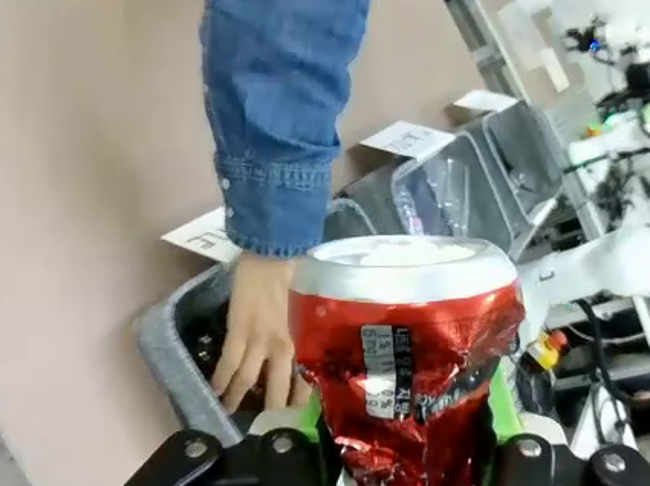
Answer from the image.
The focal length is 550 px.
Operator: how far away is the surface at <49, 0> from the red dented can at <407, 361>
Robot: The estimated distance from the surface at <49, 0> to the red dented can at <407, 361> is 0.598 metres.
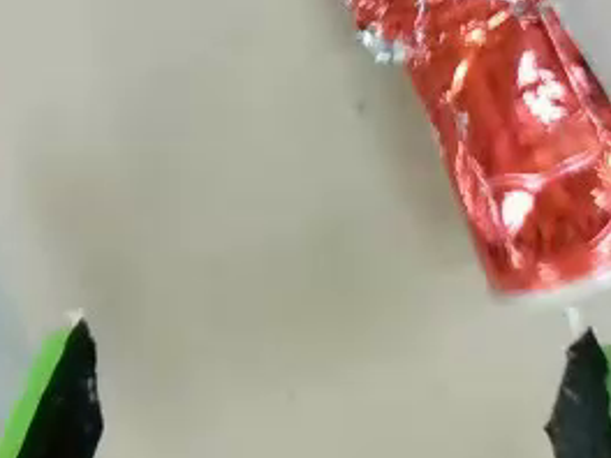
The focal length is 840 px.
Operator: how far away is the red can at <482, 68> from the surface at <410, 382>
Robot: The estimated distance from the red can at <482, 68> to the surface at <410, 382> is 0.111 metres.
